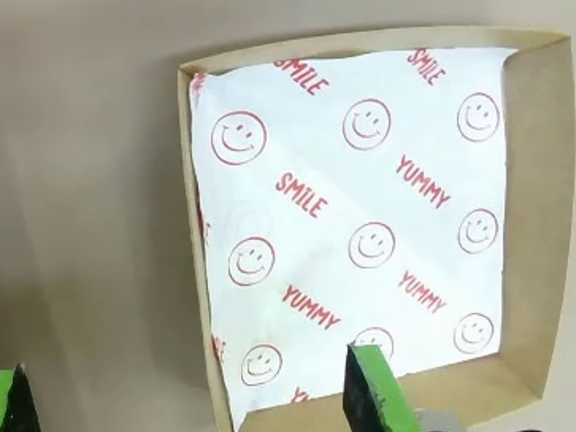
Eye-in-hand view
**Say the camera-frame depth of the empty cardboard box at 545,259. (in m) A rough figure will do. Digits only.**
0.21

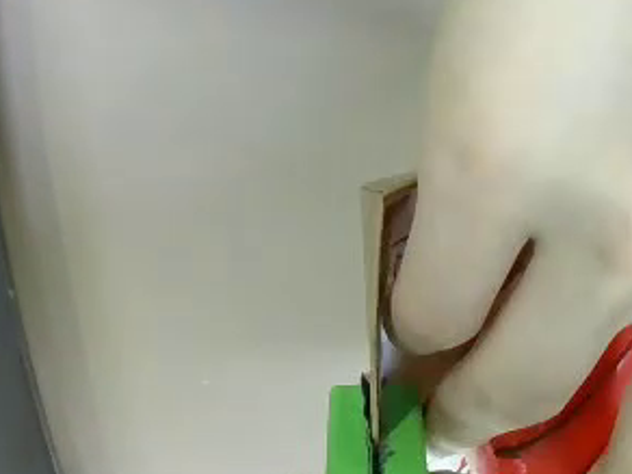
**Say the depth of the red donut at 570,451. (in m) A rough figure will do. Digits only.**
0.16

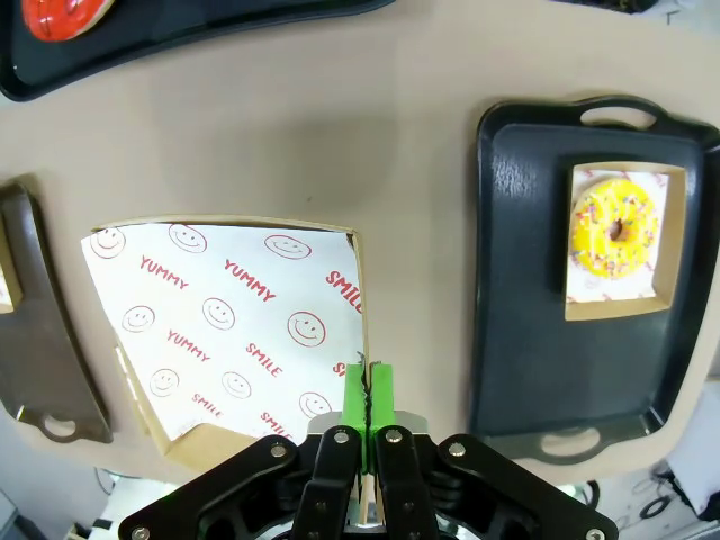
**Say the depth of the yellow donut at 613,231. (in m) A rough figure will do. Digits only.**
0.32

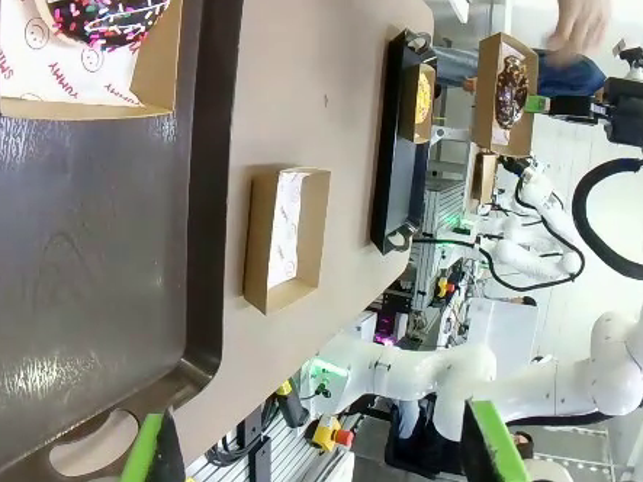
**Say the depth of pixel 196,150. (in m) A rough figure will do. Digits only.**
0.40

